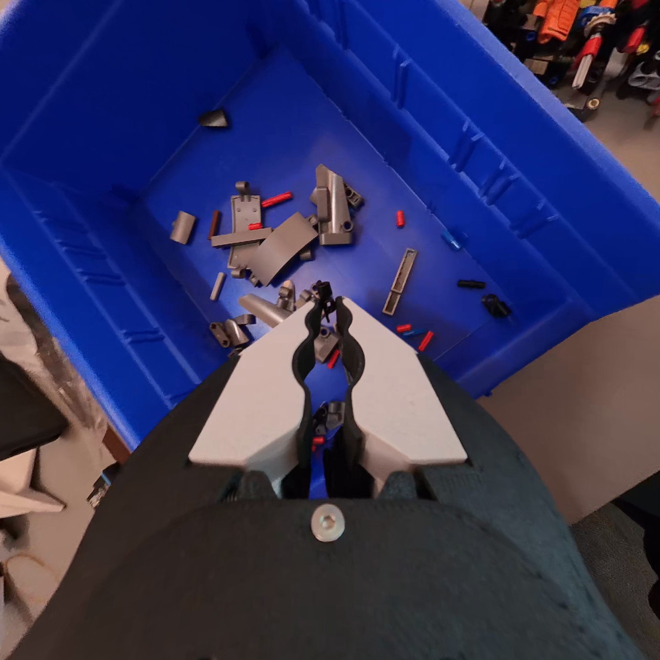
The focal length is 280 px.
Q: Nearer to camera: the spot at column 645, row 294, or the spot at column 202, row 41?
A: Should be the spot at column 645, row 294.
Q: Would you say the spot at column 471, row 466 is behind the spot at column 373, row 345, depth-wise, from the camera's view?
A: No
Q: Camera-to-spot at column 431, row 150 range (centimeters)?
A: Its depth is about 14.8 centimeters.
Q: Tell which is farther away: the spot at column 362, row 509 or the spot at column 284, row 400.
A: That's the spot at column 284, row 400.
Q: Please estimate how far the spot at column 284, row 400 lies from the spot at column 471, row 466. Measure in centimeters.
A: ~4.8 centimeters
